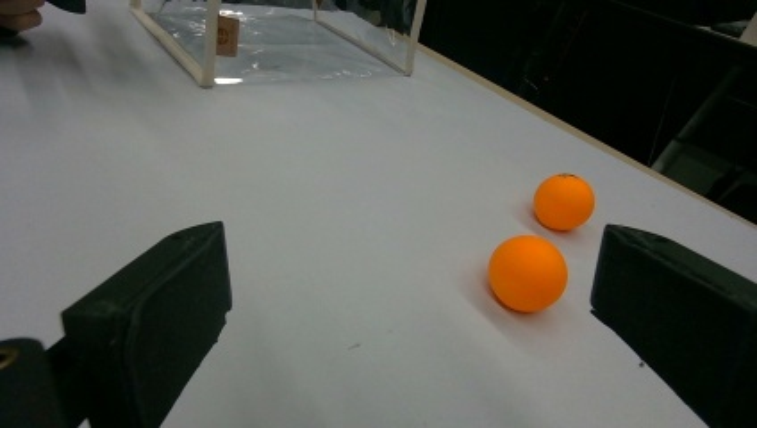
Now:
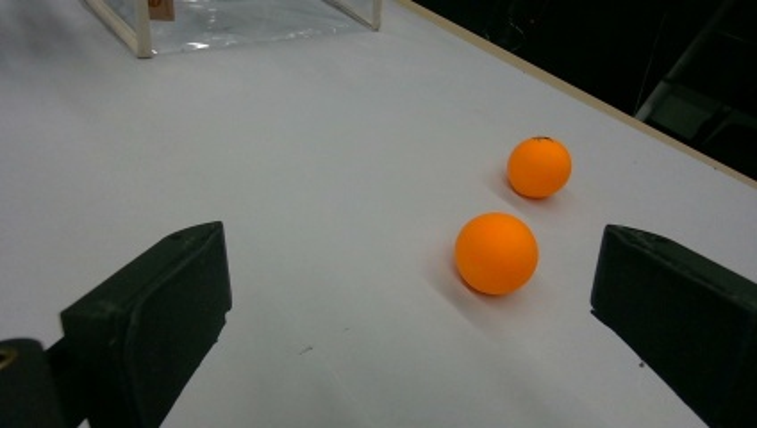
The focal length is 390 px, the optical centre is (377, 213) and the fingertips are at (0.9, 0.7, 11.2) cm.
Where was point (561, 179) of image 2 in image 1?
[585, 213]
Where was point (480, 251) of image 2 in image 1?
[514, 268]
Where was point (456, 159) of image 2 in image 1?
[485, 192]
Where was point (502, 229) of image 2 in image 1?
[535, 249]
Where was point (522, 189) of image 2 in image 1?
[547, 222]
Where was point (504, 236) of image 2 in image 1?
[536, 255]
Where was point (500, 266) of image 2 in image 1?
[533, 282]
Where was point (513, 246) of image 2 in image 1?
[545, 265]
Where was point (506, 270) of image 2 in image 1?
[538, 286]
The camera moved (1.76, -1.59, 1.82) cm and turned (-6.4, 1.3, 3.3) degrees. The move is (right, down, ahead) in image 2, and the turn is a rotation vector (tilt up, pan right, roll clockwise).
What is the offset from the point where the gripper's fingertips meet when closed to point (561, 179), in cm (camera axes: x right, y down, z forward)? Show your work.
Match in image 1: (585, 213)
Lens distortion: small
Without the rotation = (585, 213) rotated by (6.4, -1.3, -3.3) degrees = (574, 158)
Parallax in y = 158 − 179 = -21 px
Pixels from centre = 158 − 213 = -55 px
Depth = (focal length × move down − pixels from centre × move ahead) / parallax = (390 × (-1.59) − (-55) × 1.82) / (-21) = (-620.1 − (-100.1)) / (-21) = -520 / (-21) = 24.8 cm
Right of the camera = (x − centre x) × depth / focal length = (561 − 377) × 24.8 / 390 = 11.7 cm
Down from the camera = (y − centre y) × depth / focal length = (179 − 213) × 24.8 / 390 = -2.2 cm
Offset = (right, down, depth) − fingertips = (11.7, -2.2, 24.8) − (0.9, 0.7, 11.2) = (10.8, -2.9, 13.6) cm
Would closing now pinch that exact spot? no
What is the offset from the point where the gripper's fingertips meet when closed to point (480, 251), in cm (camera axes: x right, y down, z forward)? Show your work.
Match in image 1: (514, 268)
Lens distortion: small
Without the rotation = (514, 268) rotated by (6.4, -1.3, -3.3) degrees = (505, 216)
Parallax in y = 216 − 251 = -35 px
Pixels from centre = 216 − 213 = 3 px
Depth = (focal length × move down − pixels from centre × move ahead) / parallax = (390 × (-1.59) − 3 × 1.82) / (-35) = (-620.1 − 5.46) / (-35) = -625.56 / (-35) = 17.9 cm
Right of the camera = (x − centre x) × depth / focal length = (480 − 377) × 17.9 / 390 = 4.7 cm
Down from the camera = (y − centre y) × depth / focal length = (251 − 213) × 17.9 / 390 = 1.7 cm
Offset = (right, down, depth) − fingertips = (4.7, 1.7, 17.9) − (0.9, 0.7, 11.2) = (3.8, 1.0, 6.7) cm
Would closing now pinch that exact spot? no
